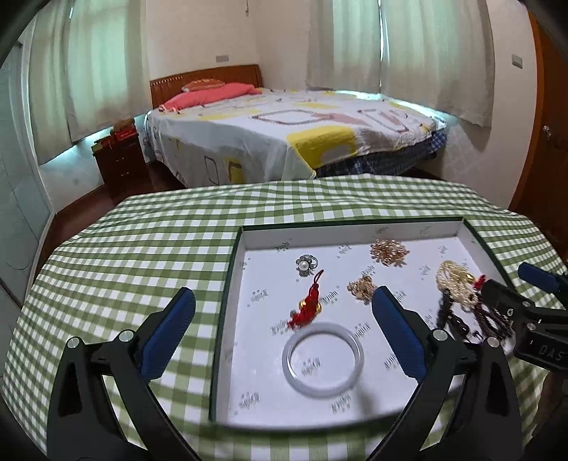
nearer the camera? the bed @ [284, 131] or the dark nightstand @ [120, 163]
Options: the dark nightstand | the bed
the bed

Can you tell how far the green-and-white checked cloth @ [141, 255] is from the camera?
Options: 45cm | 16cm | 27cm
27cm

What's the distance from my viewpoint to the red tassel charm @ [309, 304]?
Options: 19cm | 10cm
19cm

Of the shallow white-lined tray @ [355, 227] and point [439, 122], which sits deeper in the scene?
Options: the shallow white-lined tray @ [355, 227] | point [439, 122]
point [439, 122]

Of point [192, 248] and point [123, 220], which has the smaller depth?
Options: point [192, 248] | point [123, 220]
point [192, 248]

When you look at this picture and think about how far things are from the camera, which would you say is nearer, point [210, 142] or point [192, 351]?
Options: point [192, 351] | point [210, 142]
point [192, 351]

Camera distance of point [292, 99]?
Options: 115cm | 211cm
115cm

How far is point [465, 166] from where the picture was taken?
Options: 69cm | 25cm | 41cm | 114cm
114cm

